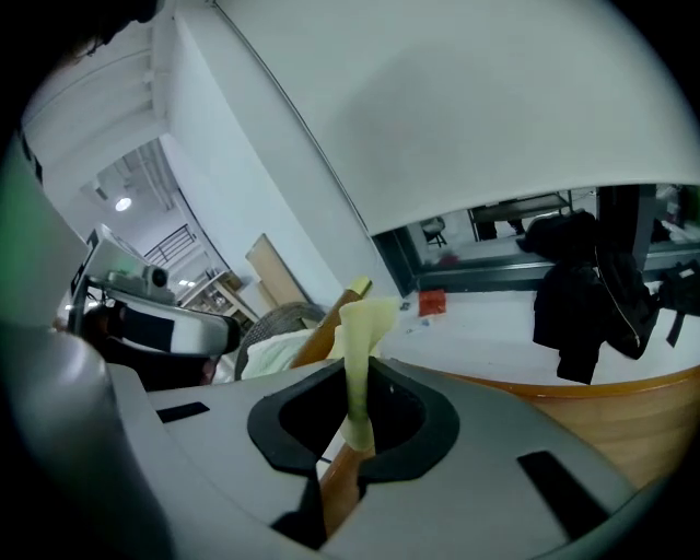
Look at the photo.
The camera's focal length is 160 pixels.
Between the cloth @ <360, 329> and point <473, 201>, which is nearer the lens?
The cloth @ <360, 329>.
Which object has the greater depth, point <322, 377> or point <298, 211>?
Point <298, 211>.
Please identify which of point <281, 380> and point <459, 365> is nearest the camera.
Point <281, 380>.
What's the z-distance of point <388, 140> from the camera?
14.1 inches.
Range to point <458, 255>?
31.4 inches.
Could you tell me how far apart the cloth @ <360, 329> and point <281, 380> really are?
2.0 inches.
